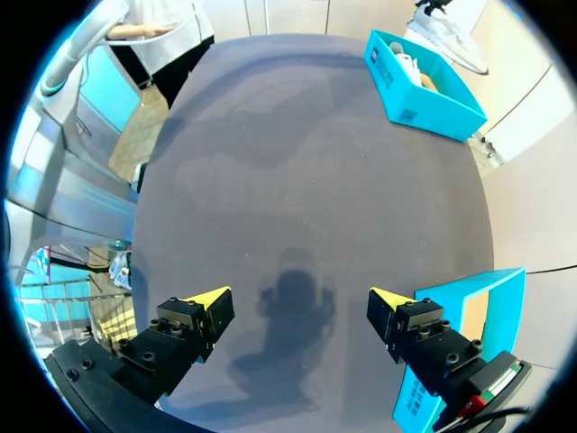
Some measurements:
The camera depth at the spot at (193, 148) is 38.0 cm.
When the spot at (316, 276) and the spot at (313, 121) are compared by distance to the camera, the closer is the spot at (316, 276).
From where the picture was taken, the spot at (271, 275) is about 32.5 cm away.
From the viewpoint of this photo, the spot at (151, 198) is 35.2 cm away.
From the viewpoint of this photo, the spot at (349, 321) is 30.8 cm away.
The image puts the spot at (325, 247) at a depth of 33.7 cm.
